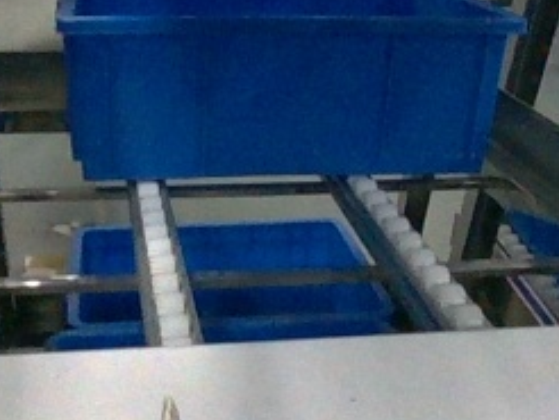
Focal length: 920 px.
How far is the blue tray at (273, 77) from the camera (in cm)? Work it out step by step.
Real size ≈ 43.4 cm
Edges: (69, 77), (496, 77)
Apparent size = 496 - 69 = 427 px
Distance = focal length × real size / apparent size = 920 × 43.4 / 427 = 93.5 cm
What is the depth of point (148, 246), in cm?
80.0
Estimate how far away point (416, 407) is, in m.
0.510
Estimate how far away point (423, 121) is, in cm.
95.5
